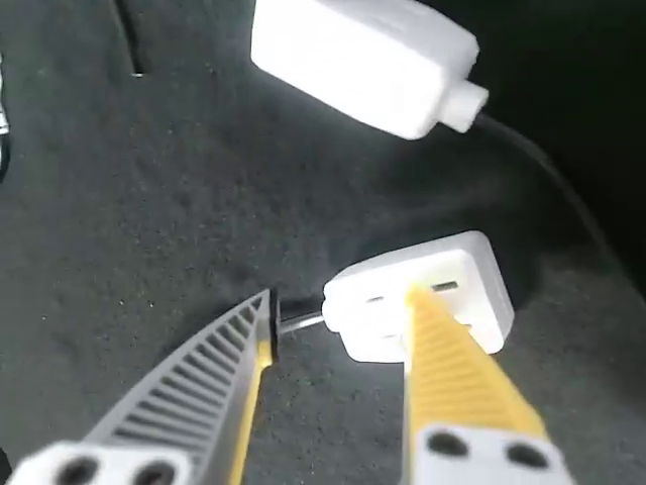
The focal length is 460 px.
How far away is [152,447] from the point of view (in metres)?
0.077

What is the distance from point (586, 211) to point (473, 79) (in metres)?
0.043

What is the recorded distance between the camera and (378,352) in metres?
0.132

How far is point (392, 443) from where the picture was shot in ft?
0.555

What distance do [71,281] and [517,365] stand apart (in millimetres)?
225

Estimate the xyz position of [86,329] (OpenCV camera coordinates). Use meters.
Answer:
(-0.127, 0.053, 0.260)

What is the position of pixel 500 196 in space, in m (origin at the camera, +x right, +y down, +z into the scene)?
(0.050, -0.011, 0.122)

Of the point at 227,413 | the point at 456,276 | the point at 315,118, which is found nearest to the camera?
the point at 227,413

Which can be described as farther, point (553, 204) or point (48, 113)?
point (48, 113)

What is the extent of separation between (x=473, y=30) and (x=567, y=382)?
98 mm

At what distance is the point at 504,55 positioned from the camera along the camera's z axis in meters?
0.111

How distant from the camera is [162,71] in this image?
0.171 metres

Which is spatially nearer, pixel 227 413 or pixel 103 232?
pixel 227 413

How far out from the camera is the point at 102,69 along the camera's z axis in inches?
7.36

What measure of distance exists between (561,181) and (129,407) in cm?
10.9

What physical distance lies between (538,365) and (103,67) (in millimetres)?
190

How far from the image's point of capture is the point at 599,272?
115mm

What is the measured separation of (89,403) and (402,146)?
26.1cm

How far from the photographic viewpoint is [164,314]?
21.8 centimetres

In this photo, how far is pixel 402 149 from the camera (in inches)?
5.20

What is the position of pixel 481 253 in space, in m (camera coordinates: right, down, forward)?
(0.043, 0.004, 0.116)

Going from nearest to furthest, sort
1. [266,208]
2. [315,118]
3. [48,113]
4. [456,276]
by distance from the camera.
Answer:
1. [456,276]
2. [315,118]
3. [266,208]
4. [48,113]

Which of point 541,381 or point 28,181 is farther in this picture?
point 28,181
